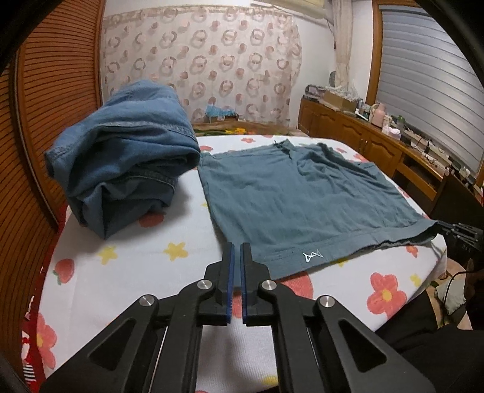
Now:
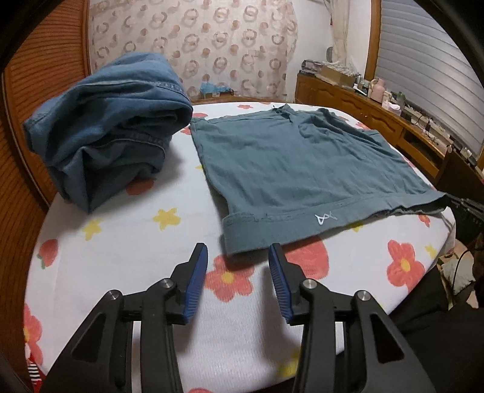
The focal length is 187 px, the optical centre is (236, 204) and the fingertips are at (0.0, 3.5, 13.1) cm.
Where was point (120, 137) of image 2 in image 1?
[135, 174]
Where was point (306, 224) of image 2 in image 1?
[294, 262]
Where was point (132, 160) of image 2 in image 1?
[145, 195]
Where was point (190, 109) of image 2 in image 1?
[198, 153]
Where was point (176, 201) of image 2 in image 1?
[184, 236]
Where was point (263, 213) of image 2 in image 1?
[257, 254]
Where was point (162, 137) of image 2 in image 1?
[173, 176]
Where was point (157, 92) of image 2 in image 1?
[169, 137]
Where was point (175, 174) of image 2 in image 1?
[183, 210]
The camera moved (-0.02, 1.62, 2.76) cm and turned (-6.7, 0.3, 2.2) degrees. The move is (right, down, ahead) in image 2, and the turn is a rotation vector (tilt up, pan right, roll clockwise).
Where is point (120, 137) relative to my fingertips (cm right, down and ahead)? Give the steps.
Same point in image 1: (135, 174)
Lens distortion: too large to triangulate
Depth: about 14.1 cm
Right of the camera: about -10.7 cm
Down from the camera: about -6.3 cm
From the fingertips = (right, down, depth) - fingertips = (-10.7, -6.3, 14.1) - (0.0, 3.5, 13.1) = (-10.7, -9.8, 1.0) cm
Between the fingers? no
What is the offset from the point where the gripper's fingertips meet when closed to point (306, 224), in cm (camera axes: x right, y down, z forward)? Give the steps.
Same point in image 1: (294, 262)
Lens distortion: too large to triangulate
Depth: about 14.3 cm
Right of the camera: about 5.6 cm
Down from the camera: about 1.5 cm
From the fingertips = (right, down, depth) - fingertips = (5.6, 1.5, 14.3) - (0.0, 3.5, 13.1) = (5.6, -2.0, 1.2) cm
Between the fingers? no
